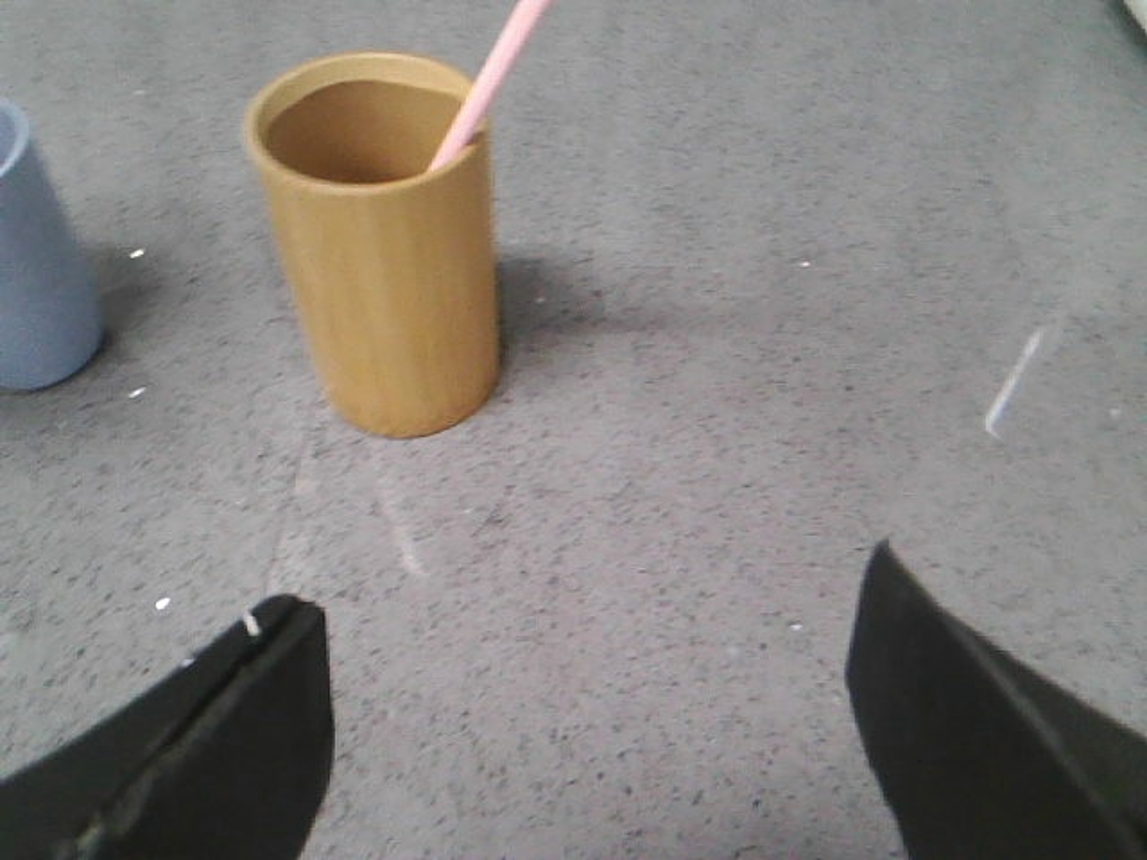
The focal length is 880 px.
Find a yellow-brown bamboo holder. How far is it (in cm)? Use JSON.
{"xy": [384, 240], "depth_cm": 29.0}
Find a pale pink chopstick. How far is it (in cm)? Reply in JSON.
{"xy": [488, 76], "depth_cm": 26.8}
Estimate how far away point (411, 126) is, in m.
0.338
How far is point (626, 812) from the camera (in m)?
0.288
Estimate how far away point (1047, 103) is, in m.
0.537
